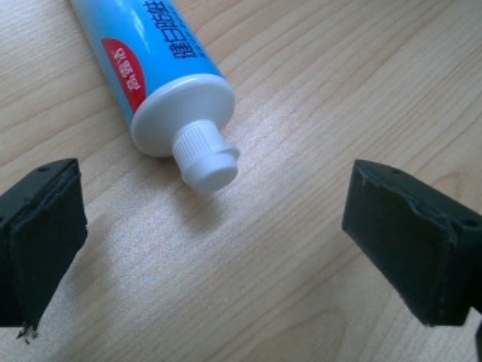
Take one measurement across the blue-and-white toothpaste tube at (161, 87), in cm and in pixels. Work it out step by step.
True span: about 3.3 cm
Opposite edges: (121, 105), (213, 64)
Span in pixels = sqrt((213 - 121)^2 + (105 - 64)^2) = 101 px
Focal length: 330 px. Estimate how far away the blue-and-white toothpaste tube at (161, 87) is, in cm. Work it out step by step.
Distance = focal length * true span / span in pixels = 330 * 3.3 / 101 = 10.8 cm
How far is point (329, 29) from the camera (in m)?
0.168
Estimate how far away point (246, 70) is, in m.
0.152
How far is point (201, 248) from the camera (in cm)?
11.5
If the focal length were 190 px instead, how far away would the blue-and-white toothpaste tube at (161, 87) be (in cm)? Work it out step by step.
Distance = focal length * true span / span in pixels = 190 * 3.3 / 101 = 6.2 cm
